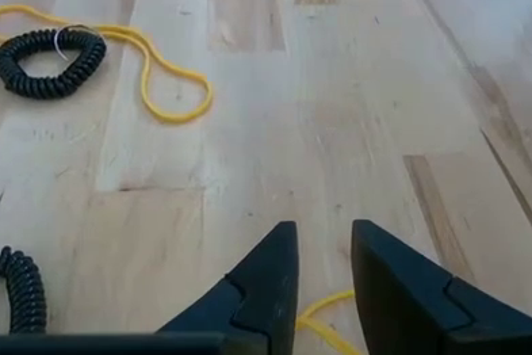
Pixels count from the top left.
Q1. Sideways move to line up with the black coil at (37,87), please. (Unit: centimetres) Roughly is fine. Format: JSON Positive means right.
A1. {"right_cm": -13}

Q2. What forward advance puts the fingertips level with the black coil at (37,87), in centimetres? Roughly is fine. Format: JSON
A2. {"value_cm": 11}

